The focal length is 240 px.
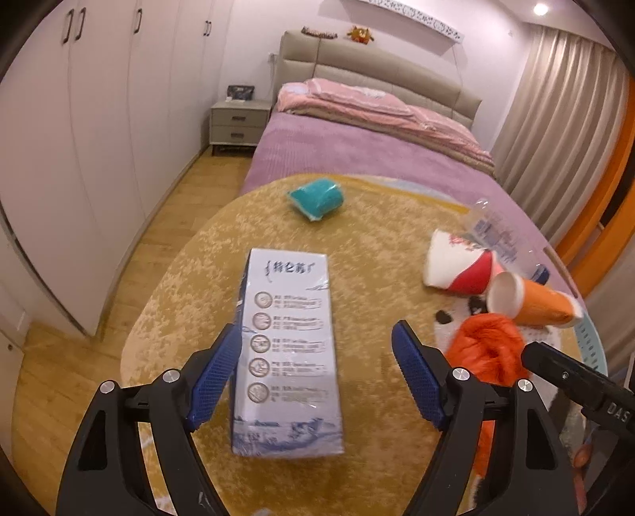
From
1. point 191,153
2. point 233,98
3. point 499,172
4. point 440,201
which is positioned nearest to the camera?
point 440,201

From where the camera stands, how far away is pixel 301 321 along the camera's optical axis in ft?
0.442

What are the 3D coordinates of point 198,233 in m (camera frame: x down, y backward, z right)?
(-0.028, -0.213, -0.114)

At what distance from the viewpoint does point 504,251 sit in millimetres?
267

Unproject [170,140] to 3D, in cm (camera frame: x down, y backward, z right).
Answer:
(-73.7, -113.3, -88.2)

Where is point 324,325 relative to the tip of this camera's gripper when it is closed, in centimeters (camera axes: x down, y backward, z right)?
(0.1, -0.5, 0.4)

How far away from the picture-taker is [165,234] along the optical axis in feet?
3.632

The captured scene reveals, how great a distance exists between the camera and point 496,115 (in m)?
1.756

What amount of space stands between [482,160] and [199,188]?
211.1 centimetres

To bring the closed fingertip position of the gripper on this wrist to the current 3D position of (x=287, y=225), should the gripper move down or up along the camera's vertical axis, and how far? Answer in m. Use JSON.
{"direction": "up", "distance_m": 0.072}

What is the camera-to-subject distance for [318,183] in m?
0.253

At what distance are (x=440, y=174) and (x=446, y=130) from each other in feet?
2.186

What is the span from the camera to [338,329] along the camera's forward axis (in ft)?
0.575

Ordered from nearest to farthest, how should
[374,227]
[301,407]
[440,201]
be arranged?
1. [301,407]
2. [374,227]
3. [440,201]

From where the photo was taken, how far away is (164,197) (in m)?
1.245

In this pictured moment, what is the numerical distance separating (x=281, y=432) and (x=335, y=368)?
0.147ft

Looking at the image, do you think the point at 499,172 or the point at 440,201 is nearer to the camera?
the point at 440,201

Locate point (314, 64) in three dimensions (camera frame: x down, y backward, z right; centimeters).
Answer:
(-155.6, -143.9, -2.7)

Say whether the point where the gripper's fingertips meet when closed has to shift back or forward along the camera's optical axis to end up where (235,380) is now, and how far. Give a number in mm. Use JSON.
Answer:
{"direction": "back", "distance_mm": 24}

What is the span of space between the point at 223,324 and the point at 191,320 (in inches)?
0.98

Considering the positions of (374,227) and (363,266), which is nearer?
(363,266)

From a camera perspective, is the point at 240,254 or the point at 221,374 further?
the point at 240,254

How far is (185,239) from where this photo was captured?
1119 mm

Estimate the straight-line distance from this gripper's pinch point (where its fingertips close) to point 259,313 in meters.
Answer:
0.033

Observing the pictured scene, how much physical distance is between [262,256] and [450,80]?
2.545m

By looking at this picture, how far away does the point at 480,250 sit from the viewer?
21.1cm

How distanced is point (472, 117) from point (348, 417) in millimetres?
2695
